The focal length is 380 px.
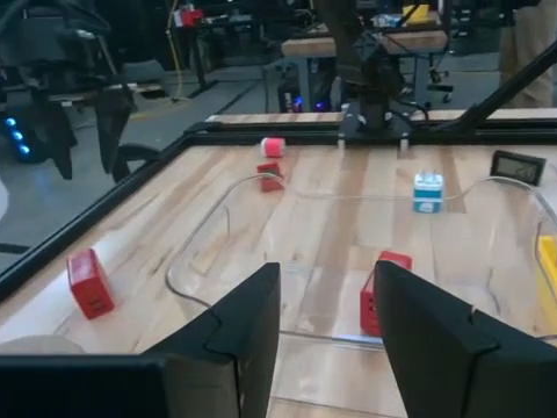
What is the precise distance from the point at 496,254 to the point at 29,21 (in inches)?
19.14

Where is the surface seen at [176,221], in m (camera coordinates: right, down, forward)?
(-0.142, 0.017, 0.535)

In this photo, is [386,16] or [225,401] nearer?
[225,401]

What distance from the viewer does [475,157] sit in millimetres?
588

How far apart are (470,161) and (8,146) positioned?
4.340m

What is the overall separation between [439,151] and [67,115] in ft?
1.768

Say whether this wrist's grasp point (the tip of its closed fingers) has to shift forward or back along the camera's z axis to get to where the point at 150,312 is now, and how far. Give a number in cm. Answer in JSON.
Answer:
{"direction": "forward", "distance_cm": 27.3}

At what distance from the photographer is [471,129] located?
24.95 inches

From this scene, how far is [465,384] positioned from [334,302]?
30.8 cm

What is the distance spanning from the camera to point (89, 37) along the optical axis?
0.357 metres

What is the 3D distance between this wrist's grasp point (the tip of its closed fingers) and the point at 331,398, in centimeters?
20.9

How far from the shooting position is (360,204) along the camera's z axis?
0.509m

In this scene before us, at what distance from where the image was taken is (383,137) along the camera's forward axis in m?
0.652

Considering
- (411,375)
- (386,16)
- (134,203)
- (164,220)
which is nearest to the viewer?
(411,375)

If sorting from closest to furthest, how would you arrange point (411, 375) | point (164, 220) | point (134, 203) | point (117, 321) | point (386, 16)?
point (411, 375) < point (117, 321) < point (164, 220) < point (134, 203) < point (386, 16)

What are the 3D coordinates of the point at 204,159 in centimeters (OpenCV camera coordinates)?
(-13.8, -9.3, 71.9)

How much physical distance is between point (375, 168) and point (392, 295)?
53.0 centimetres

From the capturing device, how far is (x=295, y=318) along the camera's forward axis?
0.349 m

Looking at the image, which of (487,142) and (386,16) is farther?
(386,16)

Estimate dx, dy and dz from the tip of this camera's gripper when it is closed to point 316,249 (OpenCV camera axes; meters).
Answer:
(0.029, 0.026, 0.328)

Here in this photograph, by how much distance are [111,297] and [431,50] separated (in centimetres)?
190.7

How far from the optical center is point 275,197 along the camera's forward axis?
555 mm

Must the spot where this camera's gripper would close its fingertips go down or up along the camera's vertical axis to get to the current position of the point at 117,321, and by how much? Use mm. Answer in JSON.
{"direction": "down", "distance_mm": 91}

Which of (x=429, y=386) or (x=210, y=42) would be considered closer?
(x=429, y=386)

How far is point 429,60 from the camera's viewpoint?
6.524 feet

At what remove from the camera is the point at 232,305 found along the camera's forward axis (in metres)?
0.076

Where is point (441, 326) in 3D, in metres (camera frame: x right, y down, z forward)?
(0.029, 0.021, 0.066)
